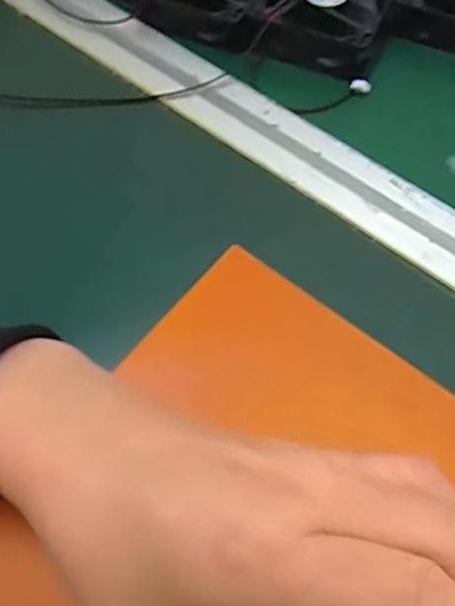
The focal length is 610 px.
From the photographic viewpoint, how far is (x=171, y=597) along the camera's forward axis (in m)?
0.165

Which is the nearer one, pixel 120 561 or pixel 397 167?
pixel 120 561

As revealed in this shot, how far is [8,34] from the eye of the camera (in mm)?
466

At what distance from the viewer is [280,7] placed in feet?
1.217

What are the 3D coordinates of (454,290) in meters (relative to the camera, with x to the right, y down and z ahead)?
(0.117, -0.006, 0.309)

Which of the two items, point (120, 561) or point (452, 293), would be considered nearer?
point (120, 561)

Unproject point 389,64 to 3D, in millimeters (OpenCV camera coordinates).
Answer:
(108, -159, 399)

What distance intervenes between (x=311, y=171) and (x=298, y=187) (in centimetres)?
1.3

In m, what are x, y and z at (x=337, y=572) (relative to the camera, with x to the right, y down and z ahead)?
(0.028, 0.069, 0.154)

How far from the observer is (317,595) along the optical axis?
0.501 feet

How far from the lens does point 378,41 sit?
392mm

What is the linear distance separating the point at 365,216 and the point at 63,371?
19.6 cm

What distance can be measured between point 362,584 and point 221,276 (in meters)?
0.164

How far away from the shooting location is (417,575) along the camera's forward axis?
0.501ft

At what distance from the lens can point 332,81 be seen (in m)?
0.397

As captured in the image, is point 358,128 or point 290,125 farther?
point 358,128

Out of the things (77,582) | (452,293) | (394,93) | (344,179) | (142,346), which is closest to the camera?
(77,582)

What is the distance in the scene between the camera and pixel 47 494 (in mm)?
175

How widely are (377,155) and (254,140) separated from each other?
0.408 feet

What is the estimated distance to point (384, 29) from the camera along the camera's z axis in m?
0.391

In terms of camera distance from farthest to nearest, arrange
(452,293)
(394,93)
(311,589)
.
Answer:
1. (394,93)
2. (452,293)
3. (311,589)

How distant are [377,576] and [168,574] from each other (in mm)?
54
